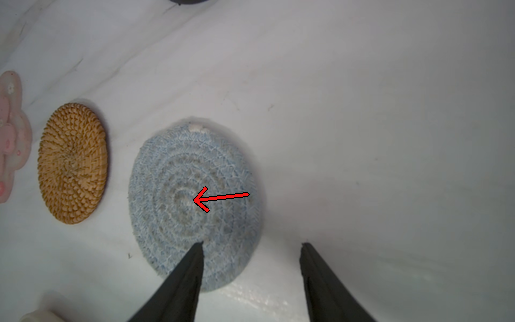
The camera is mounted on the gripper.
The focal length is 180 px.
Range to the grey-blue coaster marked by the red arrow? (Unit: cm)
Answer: 11.9
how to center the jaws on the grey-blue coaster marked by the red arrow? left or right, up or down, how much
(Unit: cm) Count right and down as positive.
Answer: -3.5, -0.7
